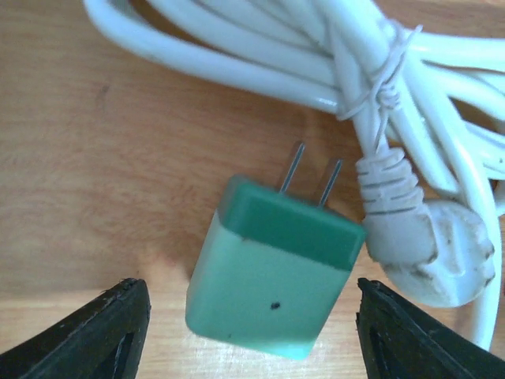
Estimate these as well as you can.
**Would it be wrong to deny that the green USB plug adapter is to the right of the white plug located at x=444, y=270, from the camera's perspective? Return JSON.**
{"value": "no"}

**For an arm entering from the left edge of the camera's view, which of the white plug or the green USB plug adapter is first in line? Return JSON.**
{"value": "the green USB plug adapter"}

